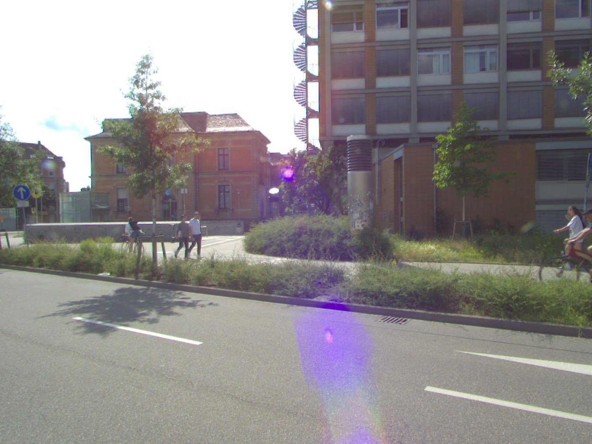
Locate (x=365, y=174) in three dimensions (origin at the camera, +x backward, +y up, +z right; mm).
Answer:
(-14743, 1632, 2506)

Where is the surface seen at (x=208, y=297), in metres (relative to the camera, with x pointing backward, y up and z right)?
(-8.97, -1.57, -1.89)

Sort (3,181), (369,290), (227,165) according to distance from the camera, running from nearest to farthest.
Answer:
(369,290), (3,181), (227,165)

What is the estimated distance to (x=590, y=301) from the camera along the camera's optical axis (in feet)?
19.9

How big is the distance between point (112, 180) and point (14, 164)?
104 feet

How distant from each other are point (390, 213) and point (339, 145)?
26.1 feet

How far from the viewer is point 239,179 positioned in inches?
1842

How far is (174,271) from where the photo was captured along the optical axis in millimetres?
10782

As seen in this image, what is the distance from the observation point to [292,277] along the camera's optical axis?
8.75 meters

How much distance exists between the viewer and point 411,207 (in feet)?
69.7

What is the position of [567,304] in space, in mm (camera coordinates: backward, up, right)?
(-6249, -1224, 4185)

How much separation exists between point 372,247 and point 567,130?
26115 millimetres

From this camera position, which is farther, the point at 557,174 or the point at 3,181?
the point at 557,174

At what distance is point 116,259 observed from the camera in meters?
12.7

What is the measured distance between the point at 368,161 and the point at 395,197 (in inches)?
376

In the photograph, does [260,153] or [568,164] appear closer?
[568,164]

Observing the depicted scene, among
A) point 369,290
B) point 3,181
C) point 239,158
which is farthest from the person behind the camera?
point 239,158

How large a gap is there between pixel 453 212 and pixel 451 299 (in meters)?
14.7

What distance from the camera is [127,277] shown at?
1139 centimetres

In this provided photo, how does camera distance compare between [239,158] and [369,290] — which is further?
[239,158]

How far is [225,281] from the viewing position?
9.63 m

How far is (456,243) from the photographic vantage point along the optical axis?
15.2 metres

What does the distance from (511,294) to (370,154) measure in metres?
9.48
